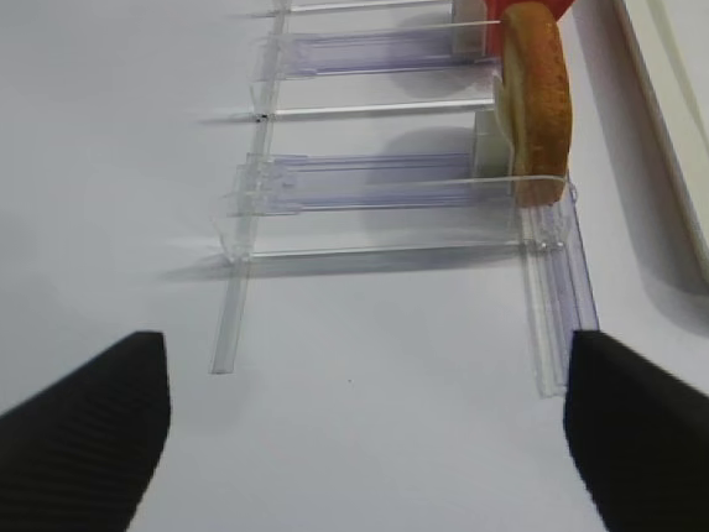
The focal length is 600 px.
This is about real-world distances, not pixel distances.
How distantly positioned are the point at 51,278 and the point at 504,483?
0.260 m

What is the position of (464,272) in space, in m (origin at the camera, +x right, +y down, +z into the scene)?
(0.058, 0.004, 0.316)

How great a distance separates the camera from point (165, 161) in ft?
1.251

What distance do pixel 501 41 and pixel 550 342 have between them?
0.493ft

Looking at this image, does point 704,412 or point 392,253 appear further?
point 392,253

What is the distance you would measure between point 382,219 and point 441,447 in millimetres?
127

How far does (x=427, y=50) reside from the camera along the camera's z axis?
16.05 inches

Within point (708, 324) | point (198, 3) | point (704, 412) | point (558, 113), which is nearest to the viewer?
point (704, 412)

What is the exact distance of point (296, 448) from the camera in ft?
0.916

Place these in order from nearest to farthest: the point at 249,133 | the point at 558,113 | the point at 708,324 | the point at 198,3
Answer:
the point at 558,113 < the point at 708,324 < the point at 249,133 < the point at 198,3

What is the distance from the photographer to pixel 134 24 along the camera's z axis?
1.510ft

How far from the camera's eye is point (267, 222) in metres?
0.348

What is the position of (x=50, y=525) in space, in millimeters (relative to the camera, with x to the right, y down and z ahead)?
(-39, 33, 81)

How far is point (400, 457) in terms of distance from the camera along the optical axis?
27.2 centimetres

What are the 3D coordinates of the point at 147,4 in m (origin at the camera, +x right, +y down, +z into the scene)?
(-0.162, -0.205, 0.472)

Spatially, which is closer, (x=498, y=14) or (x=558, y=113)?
(x=558, y=113)

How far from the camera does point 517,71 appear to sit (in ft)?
0.881

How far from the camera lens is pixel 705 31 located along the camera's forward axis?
38.4cm

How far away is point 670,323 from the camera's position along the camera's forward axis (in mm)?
290

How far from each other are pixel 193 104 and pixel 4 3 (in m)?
0.228

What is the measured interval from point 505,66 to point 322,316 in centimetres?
15.4

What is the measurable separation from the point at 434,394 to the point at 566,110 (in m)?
0.139
